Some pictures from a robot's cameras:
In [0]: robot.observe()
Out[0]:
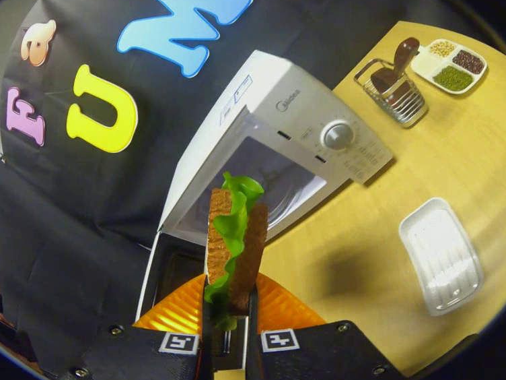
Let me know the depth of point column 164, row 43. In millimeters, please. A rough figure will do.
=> 426
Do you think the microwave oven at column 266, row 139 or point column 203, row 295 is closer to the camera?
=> point column 203, row 295
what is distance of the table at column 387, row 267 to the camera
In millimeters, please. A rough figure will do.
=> 261
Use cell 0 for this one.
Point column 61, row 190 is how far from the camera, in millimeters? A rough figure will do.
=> 643
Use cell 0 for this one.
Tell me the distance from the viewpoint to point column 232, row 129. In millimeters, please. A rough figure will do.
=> 266
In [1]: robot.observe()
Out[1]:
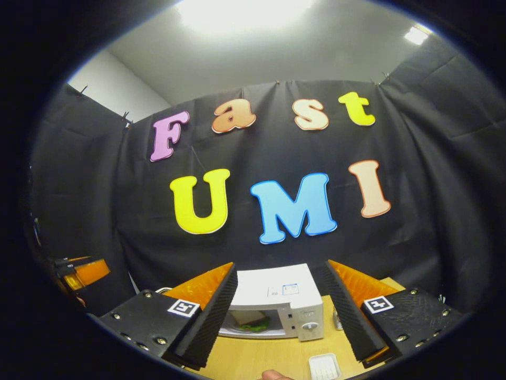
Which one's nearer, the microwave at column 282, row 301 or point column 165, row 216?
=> microwave at column 282, row 301
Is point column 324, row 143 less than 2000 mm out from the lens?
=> yes
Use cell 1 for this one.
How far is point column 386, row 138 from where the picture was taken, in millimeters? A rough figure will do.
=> 679
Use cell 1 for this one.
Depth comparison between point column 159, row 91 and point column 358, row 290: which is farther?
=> point column 159, row 91
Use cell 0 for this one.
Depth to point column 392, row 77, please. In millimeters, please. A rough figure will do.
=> 276
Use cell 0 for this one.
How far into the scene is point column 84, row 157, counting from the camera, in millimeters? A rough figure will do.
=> 627
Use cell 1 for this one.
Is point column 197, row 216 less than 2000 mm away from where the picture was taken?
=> yes
